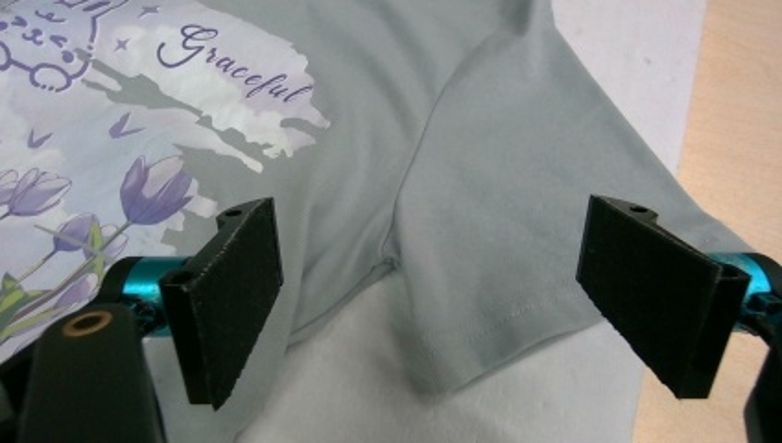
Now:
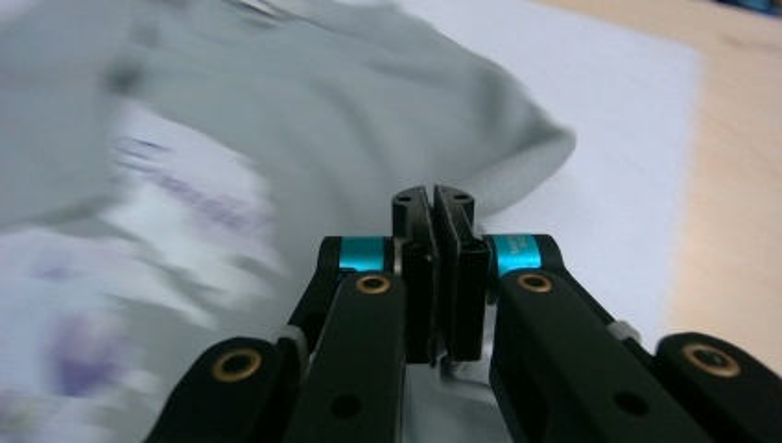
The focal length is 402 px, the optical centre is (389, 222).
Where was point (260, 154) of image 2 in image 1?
[299, 38]
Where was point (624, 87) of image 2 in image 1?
[638, 2]
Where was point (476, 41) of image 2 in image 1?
out of view
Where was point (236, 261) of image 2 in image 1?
[282, 122]
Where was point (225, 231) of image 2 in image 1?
[268, 97]
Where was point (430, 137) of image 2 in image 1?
[457, 30]
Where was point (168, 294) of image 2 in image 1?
[216, 145]
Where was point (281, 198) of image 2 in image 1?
[319, 72]
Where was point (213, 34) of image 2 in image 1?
out of view
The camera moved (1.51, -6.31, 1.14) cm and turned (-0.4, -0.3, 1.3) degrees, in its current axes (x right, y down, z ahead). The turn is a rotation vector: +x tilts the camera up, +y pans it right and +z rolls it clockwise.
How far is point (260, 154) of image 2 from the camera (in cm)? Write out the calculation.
In image 1: (299, 38)
Lens distortion: small
With the camera's turn undone = (299, 38) rotated by (0.4, 0.3, -1.3) degrees = (297, 37)
Parallax in y = 37 - 154 = -117 px
Pixels from centre = 37 - 222 = -185 px
Depth = (focal length * move down - pixels from centre * move ahead) / parallax = (402 * (-6.31) - (-185) * 1.14) / (-117) = (-2536.62 - (-210.9)) / (-117) = -2325.72 / (-117) = 19.9 cm
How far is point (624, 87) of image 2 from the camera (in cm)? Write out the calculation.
In image 1: (638, 2)
Lens distortion: small
With the camera's turn undone = (638, 2) rotated by (0.4, 0.3, -1.3) degrees = (637, -8)
Parallax in y = -8 - 87 = -95 px
Pixels from centre = -8 - 222 = -230 px
Depth = (focal length * move down - pixels from centre * move ahead) / parallax = (402 * (-6.31) - (-230) * 1.14) / (-95) = (-2536.62 - (-262.2)) / (-95) = -2274.42 / (-95) = 23.9 cm
